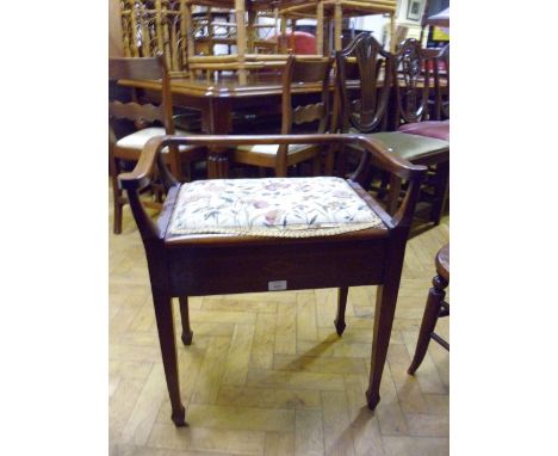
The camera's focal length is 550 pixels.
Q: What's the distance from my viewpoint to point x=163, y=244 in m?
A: roughly 1.021 meters
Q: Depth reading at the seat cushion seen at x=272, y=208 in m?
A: roughly 1.080 meters
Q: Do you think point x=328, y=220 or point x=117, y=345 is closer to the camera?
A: point x=328, y=220
